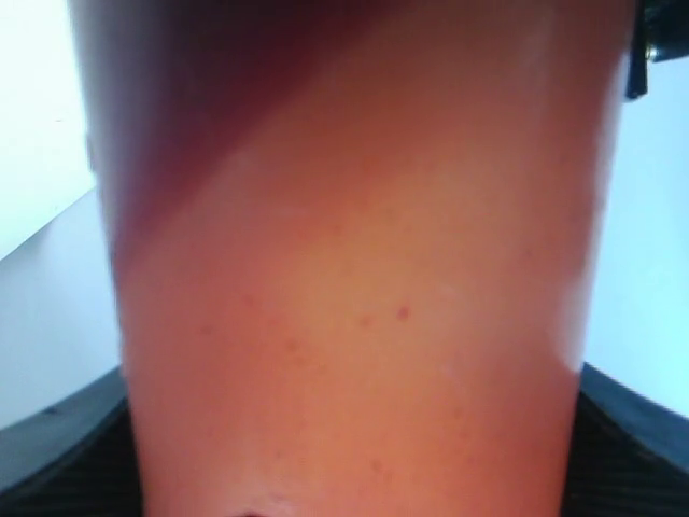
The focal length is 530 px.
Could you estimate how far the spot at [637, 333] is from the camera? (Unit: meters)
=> 0.446 meters
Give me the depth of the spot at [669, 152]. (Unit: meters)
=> 0.437 meters
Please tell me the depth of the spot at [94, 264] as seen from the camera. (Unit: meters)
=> 0.656 meters
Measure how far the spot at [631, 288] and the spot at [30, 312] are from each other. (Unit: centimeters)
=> 67.3 centimeters
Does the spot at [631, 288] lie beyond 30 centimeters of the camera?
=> yes
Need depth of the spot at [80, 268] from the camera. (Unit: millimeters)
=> 660 millimeters
